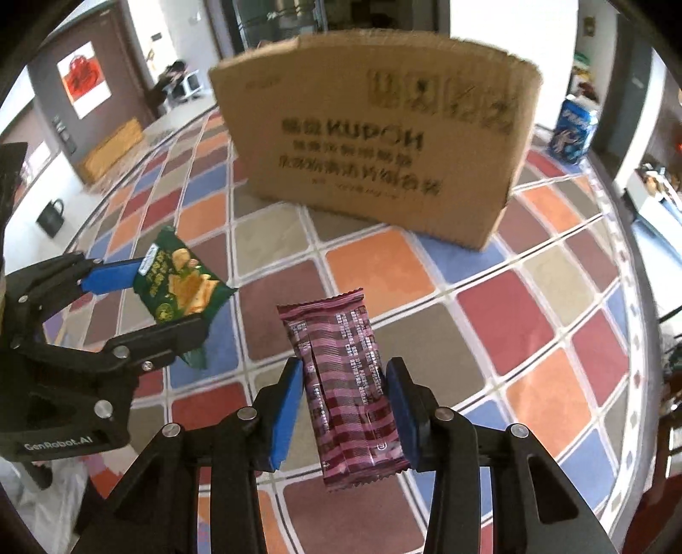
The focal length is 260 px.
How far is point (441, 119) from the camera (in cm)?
11.5
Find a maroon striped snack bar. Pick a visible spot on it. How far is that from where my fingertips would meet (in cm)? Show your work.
Where the fingertips would meet: pixel (346, 366), depth: about 12.9 cm
Maroon striped snack bar: pixel (330, 333), depth: about 12.5 cm
Ahead = object depth - fingertip depth = 12.5 - 12.9 = -0.4 cm
Right of the fingertips: about -0.8 cm
Down from the fingertips: about -1.7 cm
Total distance = sqrt(ahead^2 + right^2 + down^2) = sqrt((-0.4)^2 + (-0.8)^2 + (-1.7)^2) = 1.9 cm
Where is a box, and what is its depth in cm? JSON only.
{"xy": [399, 128], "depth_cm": 13.2}
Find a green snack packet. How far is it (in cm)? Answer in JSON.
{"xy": [174, 283], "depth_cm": 11.7}
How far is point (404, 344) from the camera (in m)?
0.166
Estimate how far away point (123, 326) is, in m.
0.199
